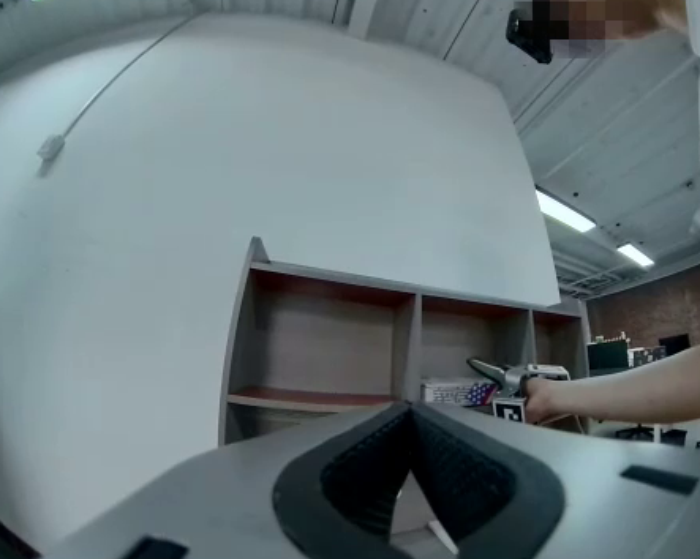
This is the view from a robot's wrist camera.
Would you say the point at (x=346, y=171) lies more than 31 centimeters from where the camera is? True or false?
True

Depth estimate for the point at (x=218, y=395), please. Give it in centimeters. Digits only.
46

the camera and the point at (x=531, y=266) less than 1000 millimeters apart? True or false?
True

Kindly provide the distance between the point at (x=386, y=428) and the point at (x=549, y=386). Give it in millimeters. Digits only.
317

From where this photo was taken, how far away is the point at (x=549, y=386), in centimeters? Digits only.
24

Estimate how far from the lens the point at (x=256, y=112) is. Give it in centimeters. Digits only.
71

